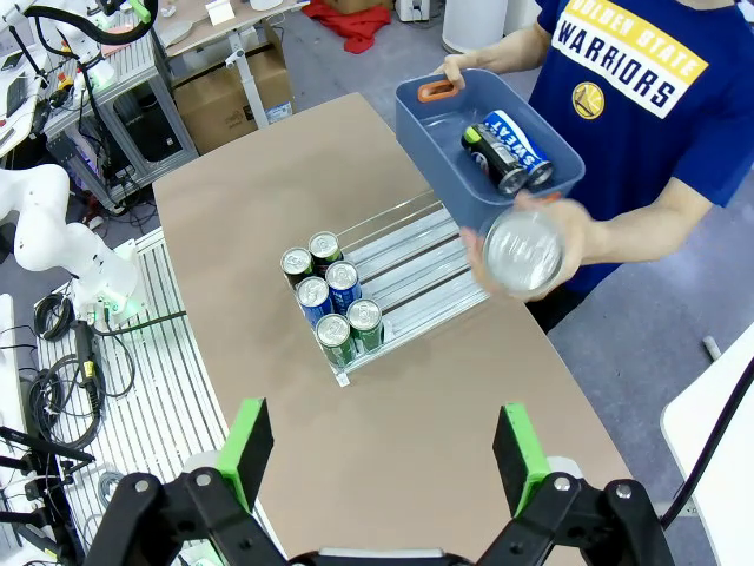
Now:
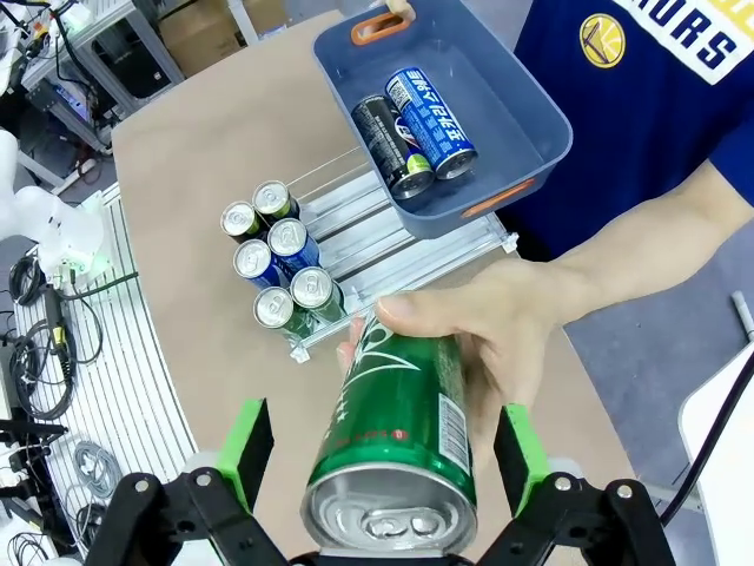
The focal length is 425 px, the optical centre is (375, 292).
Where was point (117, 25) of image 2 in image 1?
[136, 87]
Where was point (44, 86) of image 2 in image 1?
[63, 137]
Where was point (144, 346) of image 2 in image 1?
[179, 383]
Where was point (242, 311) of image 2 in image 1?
[287, 343]
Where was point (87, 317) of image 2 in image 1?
[119, 355]
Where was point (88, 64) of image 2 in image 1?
[109, 121]
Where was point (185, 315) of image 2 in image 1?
[232, 348]
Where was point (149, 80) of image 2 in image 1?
[160, 145]
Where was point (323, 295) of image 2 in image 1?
[374, 320]
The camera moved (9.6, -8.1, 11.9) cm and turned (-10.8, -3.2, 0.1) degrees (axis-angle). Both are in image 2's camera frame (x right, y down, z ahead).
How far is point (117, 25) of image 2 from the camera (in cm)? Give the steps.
In image 1: (136, 87)
Lens distortion: too large to triangulate
Depth by eye ~ 163.0 cm
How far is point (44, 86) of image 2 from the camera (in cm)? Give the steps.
In image 1: (63, 137)
Lens distortion: too large to triangulate
Depth by eye ~ 125.6 cm
